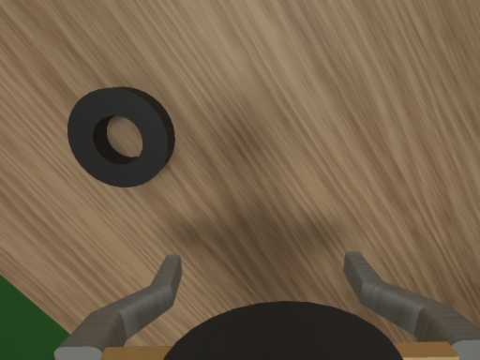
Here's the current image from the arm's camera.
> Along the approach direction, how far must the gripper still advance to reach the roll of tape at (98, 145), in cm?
About 7.0 centimetres.
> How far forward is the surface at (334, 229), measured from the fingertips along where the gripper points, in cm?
About 7.8 centimetres.
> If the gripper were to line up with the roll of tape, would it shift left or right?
Left.
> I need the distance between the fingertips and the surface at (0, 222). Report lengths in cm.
About 22.2 centimetres.
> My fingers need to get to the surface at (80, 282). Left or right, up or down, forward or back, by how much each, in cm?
Left by 14.9 centimetres, then down by 8.3 centimetres, then forward by 8.5 centimetres.
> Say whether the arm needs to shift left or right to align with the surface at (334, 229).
Right.
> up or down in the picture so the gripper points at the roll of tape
Up.
